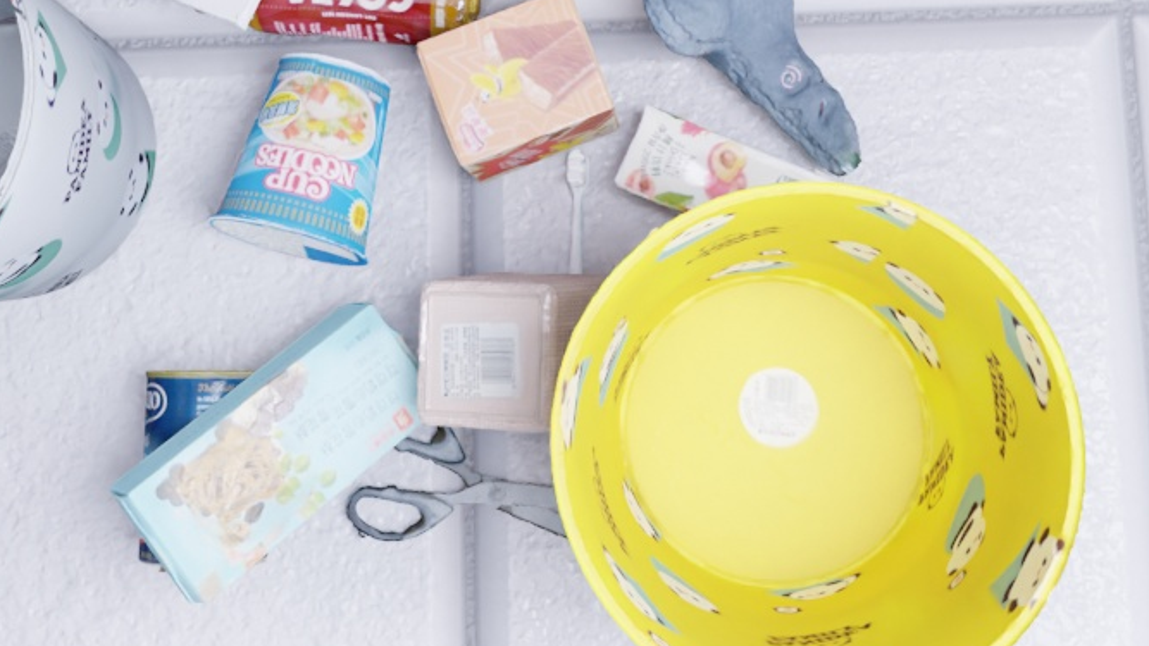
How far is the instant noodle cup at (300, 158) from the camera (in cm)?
94.4
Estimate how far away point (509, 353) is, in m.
0.844
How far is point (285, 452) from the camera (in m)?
0.852
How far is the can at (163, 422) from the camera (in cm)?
92.3
